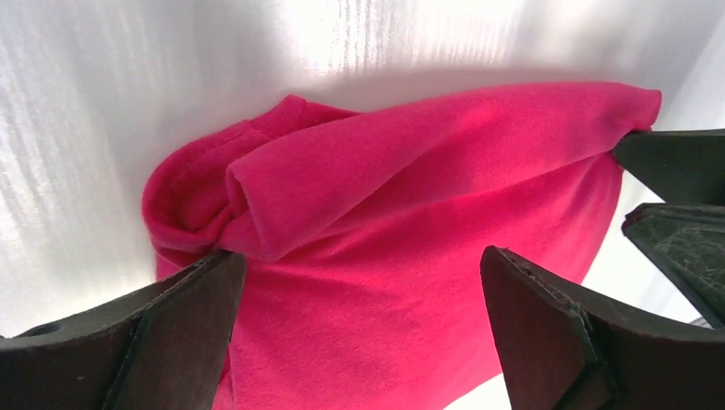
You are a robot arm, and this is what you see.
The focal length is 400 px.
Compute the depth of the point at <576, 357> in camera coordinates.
8.0 cm.
